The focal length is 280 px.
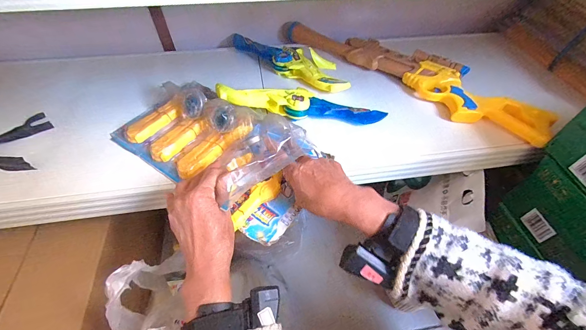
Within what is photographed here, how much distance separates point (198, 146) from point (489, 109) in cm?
51.2

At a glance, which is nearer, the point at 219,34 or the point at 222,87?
the point at 222,87

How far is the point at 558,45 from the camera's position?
0.609 meters

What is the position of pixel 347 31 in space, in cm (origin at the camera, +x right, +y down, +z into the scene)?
(14.7, -36.2, 75.2)

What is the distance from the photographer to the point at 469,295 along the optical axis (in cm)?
26.5

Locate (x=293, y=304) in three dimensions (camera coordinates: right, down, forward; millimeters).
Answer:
(1, 309, 614)

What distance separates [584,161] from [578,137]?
0.036 m

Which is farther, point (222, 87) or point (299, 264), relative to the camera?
point (299, 264)

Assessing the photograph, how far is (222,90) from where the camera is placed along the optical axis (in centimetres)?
48.0

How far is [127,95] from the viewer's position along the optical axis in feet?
1.830

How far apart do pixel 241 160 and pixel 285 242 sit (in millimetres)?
303

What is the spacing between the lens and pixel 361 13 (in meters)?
0.731

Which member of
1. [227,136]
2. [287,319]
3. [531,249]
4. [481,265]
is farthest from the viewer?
[287,319]

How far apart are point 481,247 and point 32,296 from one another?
629 mm

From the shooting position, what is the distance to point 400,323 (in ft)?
1.982

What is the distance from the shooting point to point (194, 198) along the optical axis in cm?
29.3

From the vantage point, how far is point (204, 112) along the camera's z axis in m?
0.454

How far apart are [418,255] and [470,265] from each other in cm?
4.6

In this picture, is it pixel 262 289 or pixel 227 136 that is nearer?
pixel 262 289

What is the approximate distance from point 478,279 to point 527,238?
326 mm

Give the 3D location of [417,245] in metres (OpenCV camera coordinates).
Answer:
(0.127, 0.082, 0.282)

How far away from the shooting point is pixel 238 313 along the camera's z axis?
26.4 centimetres

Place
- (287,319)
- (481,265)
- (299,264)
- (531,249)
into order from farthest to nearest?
(299,264) → (287,319) → (531,249) → (481,265)
